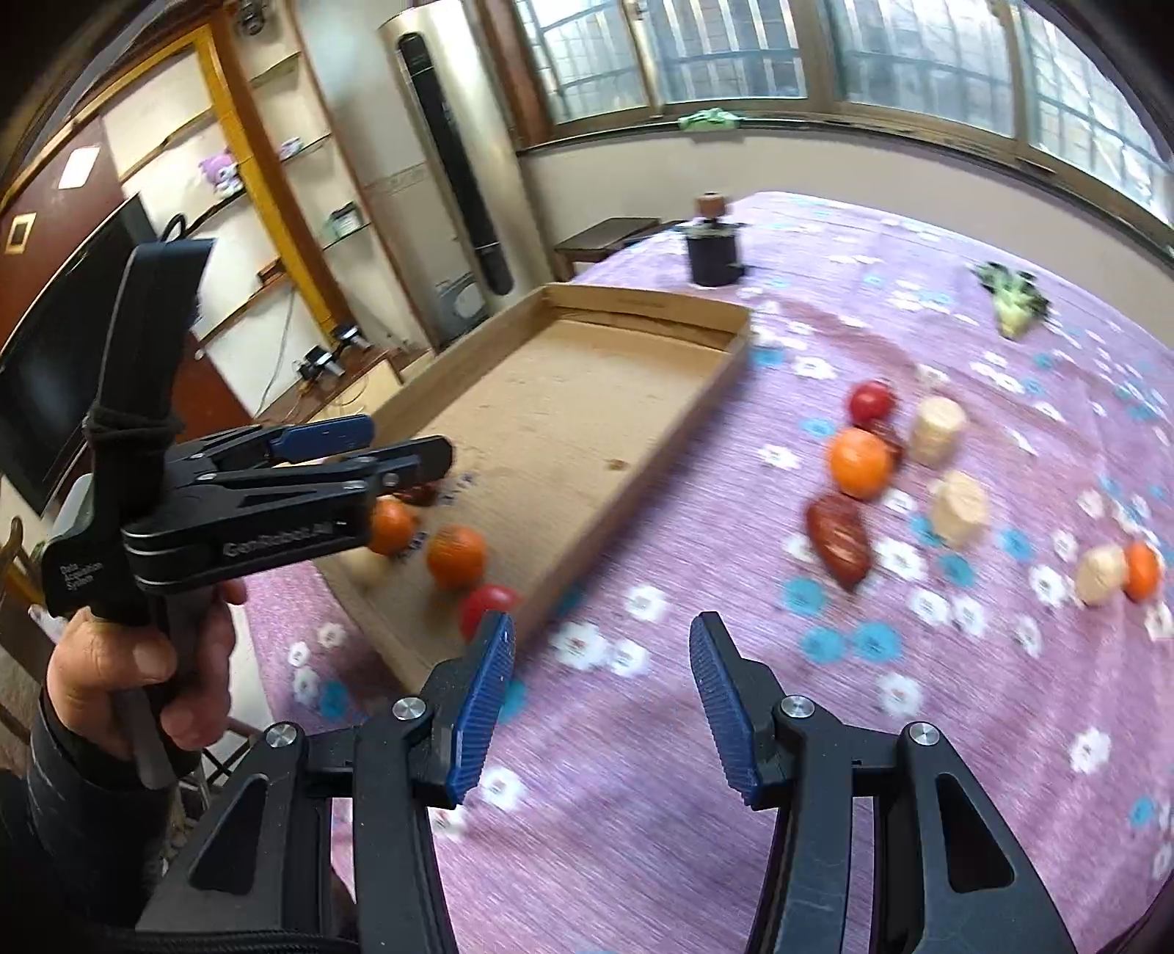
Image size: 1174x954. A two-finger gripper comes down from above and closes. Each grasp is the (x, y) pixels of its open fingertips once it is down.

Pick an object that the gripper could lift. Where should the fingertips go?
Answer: [[426, 601], [503, 535]]

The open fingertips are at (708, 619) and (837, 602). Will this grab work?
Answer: No

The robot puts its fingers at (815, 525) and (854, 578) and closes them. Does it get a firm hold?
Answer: No

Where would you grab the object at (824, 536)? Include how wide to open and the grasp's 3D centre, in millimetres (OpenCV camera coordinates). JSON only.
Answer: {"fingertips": [[787, 560], [878, 542]], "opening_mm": 49, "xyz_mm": [110, 21, 190]}

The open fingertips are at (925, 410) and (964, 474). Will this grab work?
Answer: Yes

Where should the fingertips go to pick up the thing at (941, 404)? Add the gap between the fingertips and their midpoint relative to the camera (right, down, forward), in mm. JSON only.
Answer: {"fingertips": [[894, 423], [968, 461]], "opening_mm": 53, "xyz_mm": [196, -38, 212]}

